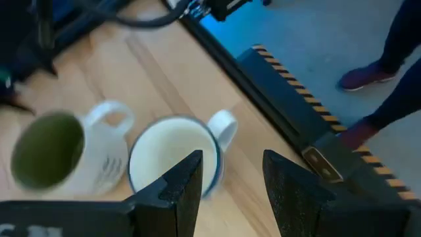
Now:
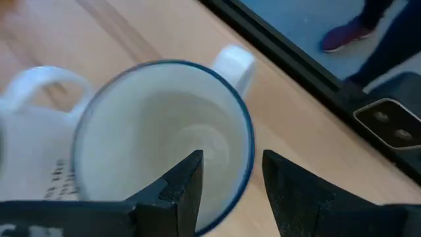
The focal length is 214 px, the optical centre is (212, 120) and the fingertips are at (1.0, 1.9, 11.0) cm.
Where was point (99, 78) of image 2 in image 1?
[137, 108]
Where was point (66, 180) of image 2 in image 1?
[108, 172]
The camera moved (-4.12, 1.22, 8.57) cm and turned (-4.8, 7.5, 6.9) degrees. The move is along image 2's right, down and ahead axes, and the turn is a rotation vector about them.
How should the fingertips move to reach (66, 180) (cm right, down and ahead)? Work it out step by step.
In image 1: (108, 172)
Lens distortion: small
Corrected for the turn = (108, 172) rotated by (4.8, -7.5, -6.9) degrees = (80, 171)
Disparity in x = 80 − 66 = 14 px
Pixels from centre = 80 − 212 = -132 px
Depth = (focal length × move right − pixels from centre × move ahead) ÷ disparity = (214 × (-4.12) − (-132) × 8.57) ÷ 14 = (-881.68 − (-1131.24)) ÷ 14 = 249.56 ÷ 14 = 17.8 cm
Right of the camera ≈ -12.4 cm
Down from the camera ≈ 5.1 cm
Offset = (right, down, depth) − fingertips = (-12.4, 5.1, 17.8) − (1.0, 1.9, 11.0) = (-13.4, 3.2, 6.8) cm
Is that point where the fingertips would close? no
